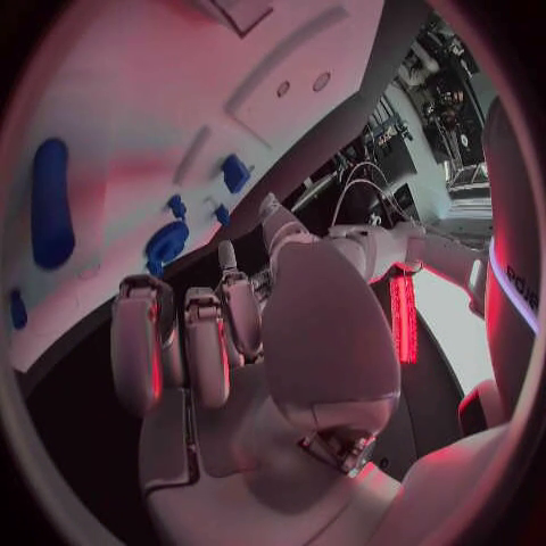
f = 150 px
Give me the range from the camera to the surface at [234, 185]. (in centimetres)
Around 13.2 centimetres.

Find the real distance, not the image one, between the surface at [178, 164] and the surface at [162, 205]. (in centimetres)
Around 4.2 centimetres.

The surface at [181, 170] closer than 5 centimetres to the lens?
No.

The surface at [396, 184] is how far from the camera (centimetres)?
Around 94.0 centimetres.

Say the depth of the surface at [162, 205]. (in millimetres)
Around 123 millimetres.

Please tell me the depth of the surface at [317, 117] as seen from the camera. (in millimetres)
Around 172 millimetres.

